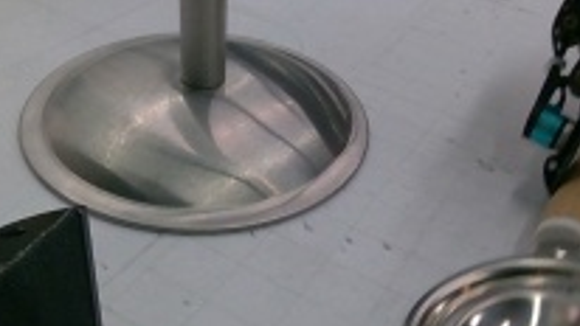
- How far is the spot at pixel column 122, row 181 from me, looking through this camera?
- 234 millimetres
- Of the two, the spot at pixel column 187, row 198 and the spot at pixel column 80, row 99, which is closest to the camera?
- The spot at pixel column 187, row 198
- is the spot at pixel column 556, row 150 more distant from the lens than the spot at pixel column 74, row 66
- No
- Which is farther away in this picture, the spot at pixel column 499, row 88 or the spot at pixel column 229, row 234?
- The spot at pixel column 499, row 88
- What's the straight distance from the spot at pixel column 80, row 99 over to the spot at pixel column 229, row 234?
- 100 millimetres
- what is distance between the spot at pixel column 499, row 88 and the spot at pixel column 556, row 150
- 92 millimetres
